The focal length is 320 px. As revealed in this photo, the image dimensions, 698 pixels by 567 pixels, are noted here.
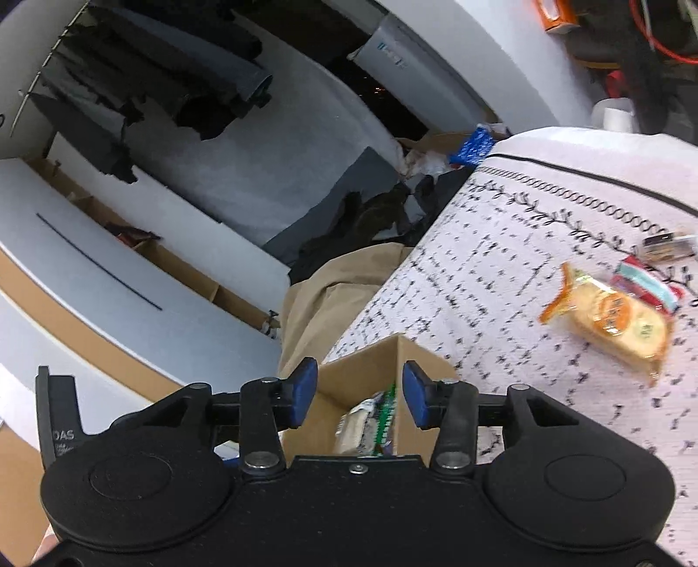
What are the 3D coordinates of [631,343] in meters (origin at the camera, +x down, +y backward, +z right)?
(0.034, -0.147, 0.169)

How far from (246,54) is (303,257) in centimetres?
106.8

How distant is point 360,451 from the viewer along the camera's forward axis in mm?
287

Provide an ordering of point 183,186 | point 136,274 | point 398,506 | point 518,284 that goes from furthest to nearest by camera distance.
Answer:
1. point 183,186
2. point 136,274
3. point 518,284
4. point 398,506

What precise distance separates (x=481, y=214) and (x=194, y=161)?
1726mm

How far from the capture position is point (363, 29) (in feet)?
4.93

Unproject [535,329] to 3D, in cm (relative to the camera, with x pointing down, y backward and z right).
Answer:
(3.6, -25.0, 15.3)

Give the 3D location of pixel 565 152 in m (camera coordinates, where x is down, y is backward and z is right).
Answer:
(-0.159, -0.304, 0.244)

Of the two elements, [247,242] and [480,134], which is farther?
[247,242]

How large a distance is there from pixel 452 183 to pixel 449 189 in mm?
30

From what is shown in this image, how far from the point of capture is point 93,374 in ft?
2.62

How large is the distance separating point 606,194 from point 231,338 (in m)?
1.43

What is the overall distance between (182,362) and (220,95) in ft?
3.14

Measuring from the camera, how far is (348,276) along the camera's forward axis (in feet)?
2.84

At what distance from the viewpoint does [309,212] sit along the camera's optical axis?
1.83 metres

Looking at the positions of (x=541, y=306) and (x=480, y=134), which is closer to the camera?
(x=541, y=306)

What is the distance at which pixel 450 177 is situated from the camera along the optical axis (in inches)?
53.40

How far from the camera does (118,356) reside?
0.83 metres

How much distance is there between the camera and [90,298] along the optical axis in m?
0.86

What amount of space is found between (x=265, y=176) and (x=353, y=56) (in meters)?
0.83

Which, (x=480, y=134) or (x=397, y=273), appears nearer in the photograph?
(x=397, y=273)

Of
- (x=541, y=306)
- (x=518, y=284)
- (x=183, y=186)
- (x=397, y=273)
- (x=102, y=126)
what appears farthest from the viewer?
(x=183, y=186)

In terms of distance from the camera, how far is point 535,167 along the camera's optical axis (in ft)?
1.12
